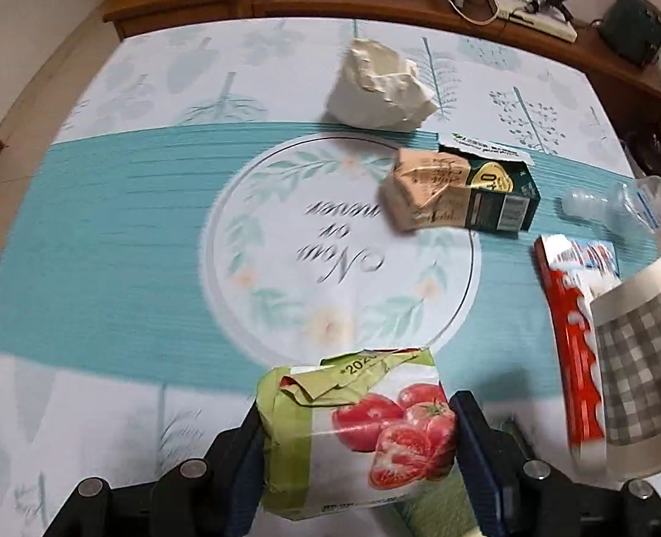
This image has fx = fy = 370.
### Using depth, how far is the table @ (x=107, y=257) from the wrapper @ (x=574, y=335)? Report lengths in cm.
35.6 cm

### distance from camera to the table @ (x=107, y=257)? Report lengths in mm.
258 mm

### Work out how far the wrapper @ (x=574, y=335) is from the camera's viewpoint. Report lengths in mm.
216 mm

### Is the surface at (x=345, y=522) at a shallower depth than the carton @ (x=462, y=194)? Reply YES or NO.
YES

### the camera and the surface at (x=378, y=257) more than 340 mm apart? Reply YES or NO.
NO

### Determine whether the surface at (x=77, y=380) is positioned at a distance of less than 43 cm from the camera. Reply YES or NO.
YES

